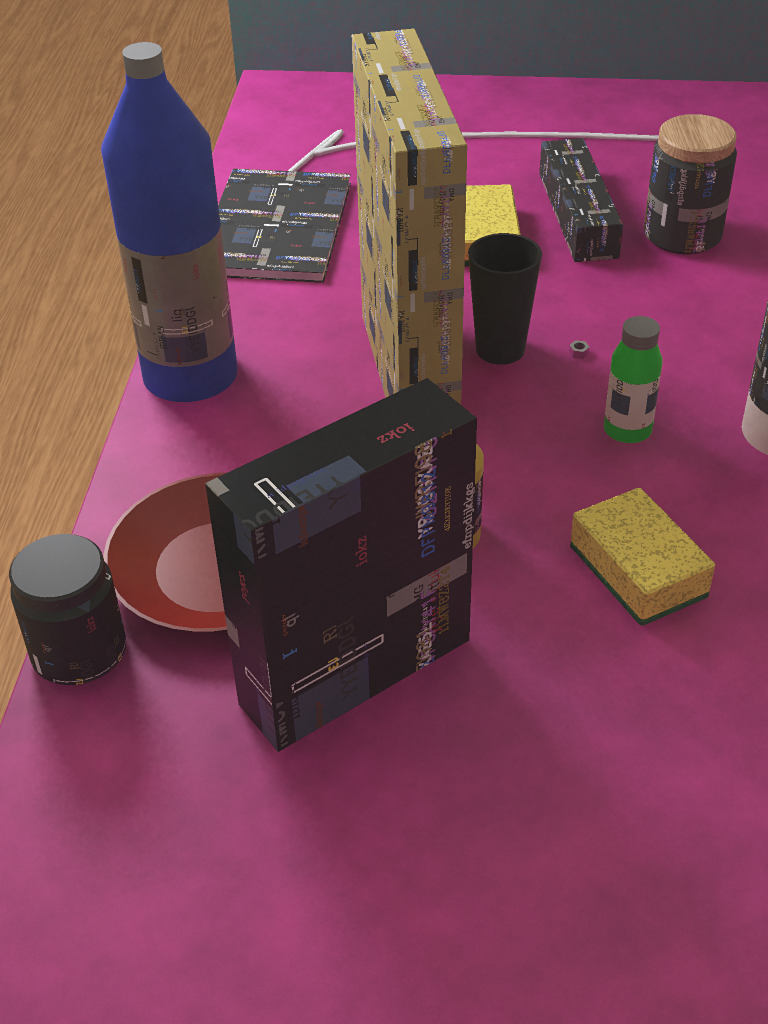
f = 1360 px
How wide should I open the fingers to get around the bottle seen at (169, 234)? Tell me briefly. Around 0.08m across.
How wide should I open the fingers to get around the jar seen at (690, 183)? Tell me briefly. Around 0.08m across.
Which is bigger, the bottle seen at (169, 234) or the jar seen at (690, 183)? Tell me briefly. The bottle is the larger one.
